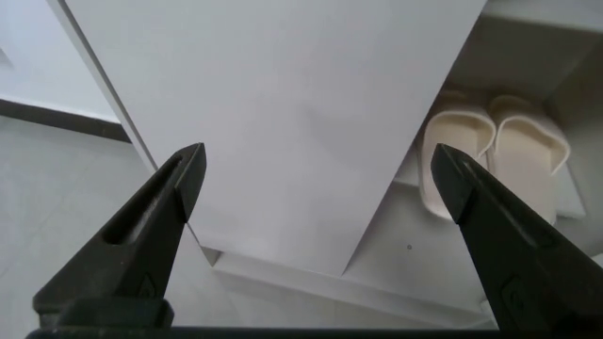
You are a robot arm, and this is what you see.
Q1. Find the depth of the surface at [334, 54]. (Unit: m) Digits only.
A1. 0.235

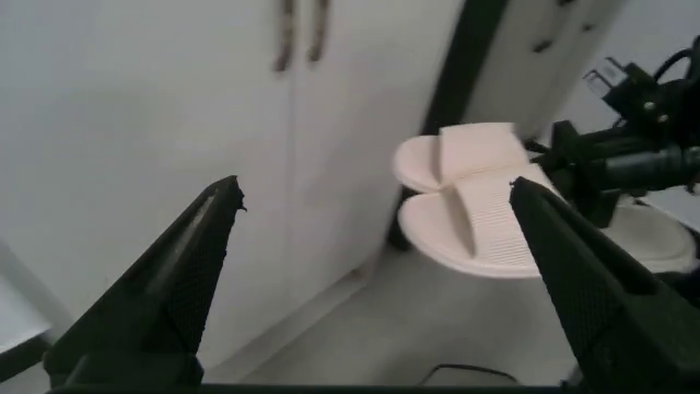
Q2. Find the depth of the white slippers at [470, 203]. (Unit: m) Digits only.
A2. 0.295

